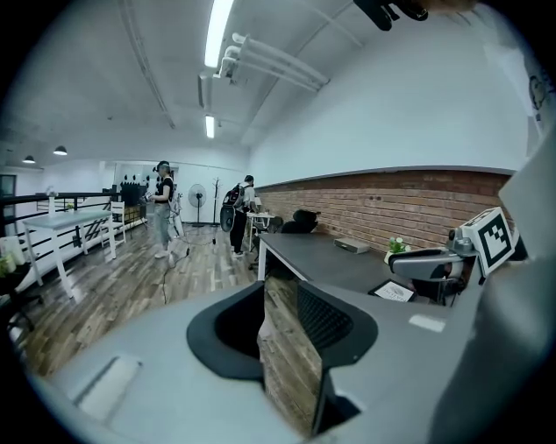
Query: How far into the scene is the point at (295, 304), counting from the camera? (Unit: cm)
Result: 125.3 cm
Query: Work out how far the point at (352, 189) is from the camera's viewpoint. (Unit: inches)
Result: 46.4 in
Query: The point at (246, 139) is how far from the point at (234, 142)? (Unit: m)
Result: 0.530 m
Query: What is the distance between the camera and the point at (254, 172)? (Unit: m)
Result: 3.692 m
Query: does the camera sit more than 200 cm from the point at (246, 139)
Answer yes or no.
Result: yes
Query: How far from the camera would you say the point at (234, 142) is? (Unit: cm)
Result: 401.9 cm
